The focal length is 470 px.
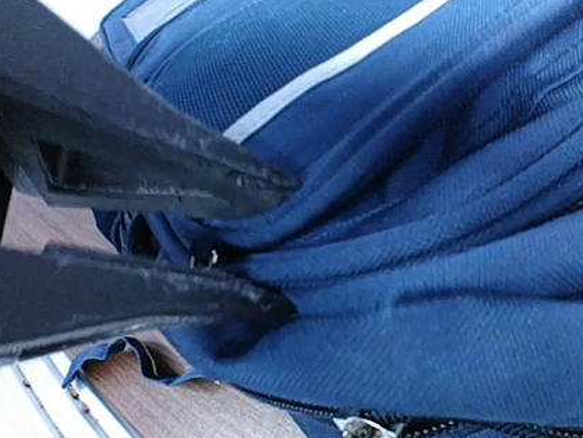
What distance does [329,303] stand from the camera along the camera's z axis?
0.110 metres

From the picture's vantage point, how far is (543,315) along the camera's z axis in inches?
3.31

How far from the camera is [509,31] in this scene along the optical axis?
106mm

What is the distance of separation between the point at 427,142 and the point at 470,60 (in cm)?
2.4

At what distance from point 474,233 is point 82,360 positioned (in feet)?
0.903

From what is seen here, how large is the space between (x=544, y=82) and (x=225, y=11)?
0.177 meters

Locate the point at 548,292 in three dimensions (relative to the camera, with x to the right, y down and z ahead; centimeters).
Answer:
(5.3, 1.6, 8.8)

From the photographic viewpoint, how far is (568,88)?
10.0cm

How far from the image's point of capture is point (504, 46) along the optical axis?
0.107m

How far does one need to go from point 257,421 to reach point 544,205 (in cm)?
18.3

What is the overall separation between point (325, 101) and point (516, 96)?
51 mm

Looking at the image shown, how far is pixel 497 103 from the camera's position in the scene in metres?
0.110

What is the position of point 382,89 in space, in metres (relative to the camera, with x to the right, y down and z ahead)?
(0.024, -0.034, 0.120)

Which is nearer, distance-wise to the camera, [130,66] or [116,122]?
[116,122]

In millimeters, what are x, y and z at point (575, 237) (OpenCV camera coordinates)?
(58, 4, 85)

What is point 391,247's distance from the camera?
10.3 centimetres

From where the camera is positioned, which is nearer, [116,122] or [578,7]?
[116,122]

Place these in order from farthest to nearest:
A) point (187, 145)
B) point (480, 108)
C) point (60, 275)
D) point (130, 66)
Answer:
point (130, 66)
point (480, 108)
point (187, 145)
point (60, 275)

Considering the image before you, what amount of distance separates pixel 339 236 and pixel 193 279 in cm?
4.5

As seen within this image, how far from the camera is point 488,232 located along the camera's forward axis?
3.88 inches

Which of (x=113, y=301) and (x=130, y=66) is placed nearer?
(x=113, y=301)

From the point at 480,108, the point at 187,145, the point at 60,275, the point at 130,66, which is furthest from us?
the point at 130,66

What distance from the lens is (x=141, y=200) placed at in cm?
11.2
